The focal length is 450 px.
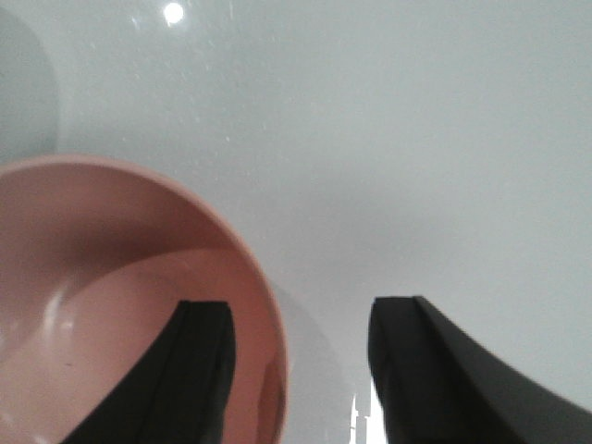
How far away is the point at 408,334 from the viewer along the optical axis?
9.5cm

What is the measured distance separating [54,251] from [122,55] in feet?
0.296

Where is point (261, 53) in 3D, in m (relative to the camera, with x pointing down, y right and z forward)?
(-0.069, -0.014, 0.200)

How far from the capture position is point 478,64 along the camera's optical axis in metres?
0.196

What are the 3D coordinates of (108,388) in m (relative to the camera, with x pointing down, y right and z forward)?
(0.071, -0.075, 0.185)

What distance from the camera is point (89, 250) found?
0.570ft

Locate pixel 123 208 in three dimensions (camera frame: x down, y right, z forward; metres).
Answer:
(-0.001, -0.058, 0.157)

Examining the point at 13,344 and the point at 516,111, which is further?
the point at 516,111

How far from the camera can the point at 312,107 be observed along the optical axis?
19.8 cm

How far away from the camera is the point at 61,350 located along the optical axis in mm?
183

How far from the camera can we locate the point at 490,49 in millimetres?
196

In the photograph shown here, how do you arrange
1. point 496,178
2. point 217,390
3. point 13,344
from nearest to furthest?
point 217,390 < point 13,344 < point 496,178

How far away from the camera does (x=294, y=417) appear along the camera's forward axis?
19.1 centimetres

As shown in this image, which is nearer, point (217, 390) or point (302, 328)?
point (217, 390)

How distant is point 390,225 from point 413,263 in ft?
0.061

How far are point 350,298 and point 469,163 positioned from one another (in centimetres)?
7.6

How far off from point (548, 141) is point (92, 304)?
0.658 feet

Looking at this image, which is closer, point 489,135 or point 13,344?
point 13,344

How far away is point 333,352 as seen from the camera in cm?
19.2

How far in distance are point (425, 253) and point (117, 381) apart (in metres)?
0.137

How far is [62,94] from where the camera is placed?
20.2 cm

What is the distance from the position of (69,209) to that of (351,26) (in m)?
0.136

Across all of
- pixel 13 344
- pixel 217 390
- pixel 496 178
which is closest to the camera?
pixel 217 390
